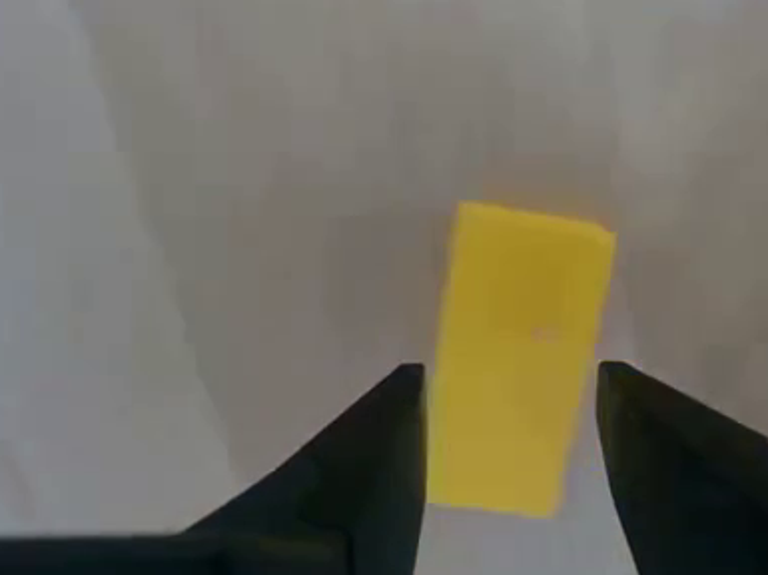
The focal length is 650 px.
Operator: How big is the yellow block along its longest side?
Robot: 5.8 cm
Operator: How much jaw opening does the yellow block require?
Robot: 2.7 cm
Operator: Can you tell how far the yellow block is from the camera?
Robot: 11.5 cm
